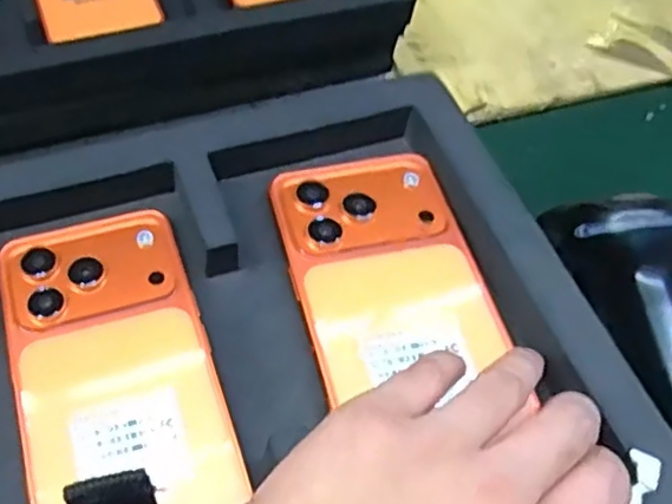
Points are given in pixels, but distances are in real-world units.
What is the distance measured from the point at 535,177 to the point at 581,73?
0.318 feet

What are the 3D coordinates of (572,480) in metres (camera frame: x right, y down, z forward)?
(0.068, 0.068, 0.226)

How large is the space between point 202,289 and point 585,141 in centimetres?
33.7

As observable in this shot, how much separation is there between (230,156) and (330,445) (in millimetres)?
152

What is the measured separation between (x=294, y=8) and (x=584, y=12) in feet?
0.861

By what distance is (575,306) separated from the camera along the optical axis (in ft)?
0.978

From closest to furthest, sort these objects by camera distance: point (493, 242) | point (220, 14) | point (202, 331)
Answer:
1. point (202, 331)
2. point (493, 242)
3. point (220, 14)

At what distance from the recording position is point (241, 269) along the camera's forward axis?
12.05 inches

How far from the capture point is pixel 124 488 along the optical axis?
0.161 meters

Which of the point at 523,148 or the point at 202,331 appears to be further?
the point at 523,148

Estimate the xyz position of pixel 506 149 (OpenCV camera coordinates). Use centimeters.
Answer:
(11.0, -6.9, 51.6)

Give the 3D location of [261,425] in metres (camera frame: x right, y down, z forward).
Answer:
(-0.028, 0.065, 0.265)

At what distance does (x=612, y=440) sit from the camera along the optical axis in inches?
10.50

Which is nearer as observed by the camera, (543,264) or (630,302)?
(543,264)

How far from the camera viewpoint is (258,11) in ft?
1.466

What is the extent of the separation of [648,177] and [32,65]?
40.5 cm

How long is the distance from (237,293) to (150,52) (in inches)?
7.45

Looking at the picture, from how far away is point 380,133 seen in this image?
0.353 meters

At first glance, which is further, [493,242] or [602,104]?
[602,104]

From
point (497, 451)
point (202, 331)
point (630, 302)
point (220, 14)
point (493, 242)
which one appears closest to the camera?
point (497, 451)

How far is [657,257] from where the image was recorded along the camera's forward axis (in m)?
0.401

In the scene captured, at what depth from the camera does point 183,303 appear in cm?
28.4

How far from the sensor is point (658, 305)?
39.2 cm
